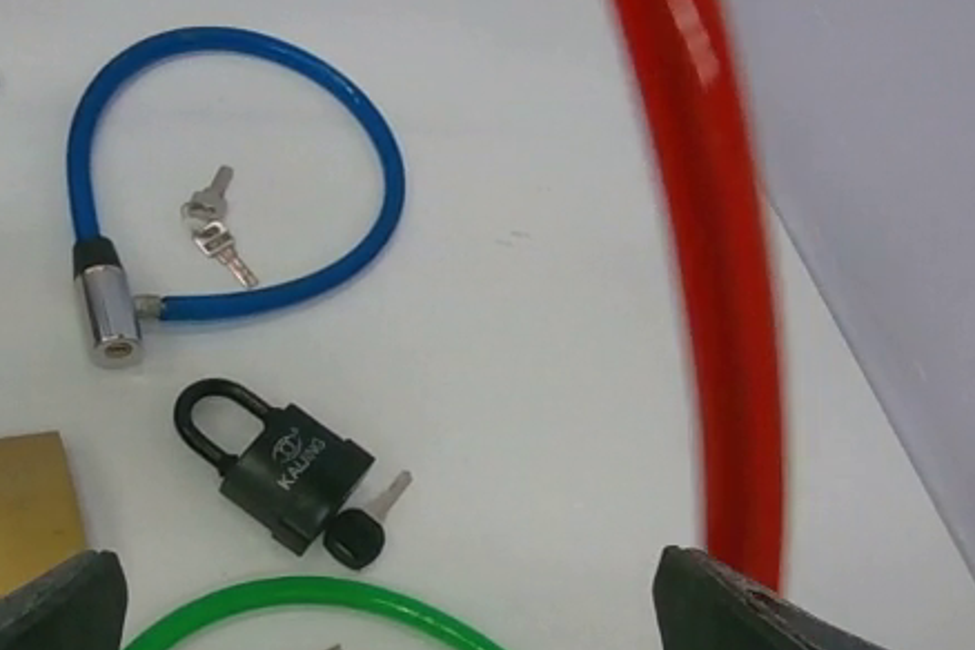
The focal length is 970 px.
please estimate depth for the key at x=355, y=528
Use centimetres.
Approx. 43.9 cm

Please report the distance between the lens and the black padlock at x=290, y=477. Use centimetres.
Approx. 41.8 cm

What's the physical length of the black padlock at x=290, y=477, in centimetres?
Approx. 9.0 cm

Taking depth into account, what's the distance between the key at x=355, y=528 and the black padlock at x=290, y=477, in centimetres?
Approx. 4.2 cm

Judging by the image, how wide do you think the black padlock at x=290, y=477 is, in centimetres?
Approx. 5.2 cm

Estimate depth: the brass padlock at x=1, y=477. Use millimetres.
Approx. 379 mm

